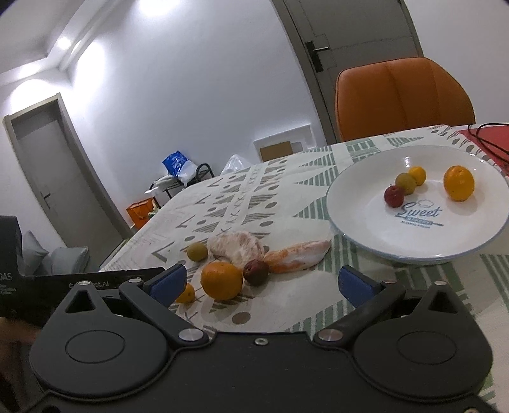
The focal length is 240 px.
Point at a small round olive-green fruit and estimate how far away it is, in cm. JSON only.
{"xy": [197, 251], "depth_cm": 29.8}
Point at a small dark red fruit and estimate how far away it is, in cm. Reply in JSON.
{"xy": [393, 195], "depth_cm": 23.1}
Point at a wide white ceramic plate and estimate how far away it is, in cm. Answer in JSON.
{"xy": [433, 228], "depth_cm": 18.5}
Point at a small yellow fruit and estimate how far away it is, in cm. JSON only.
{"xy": [417, 172], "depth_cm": 23.6}
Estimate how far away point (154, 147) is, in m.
2.039
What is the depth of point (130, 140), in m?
2.059
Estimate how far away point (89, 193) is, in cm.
221.9
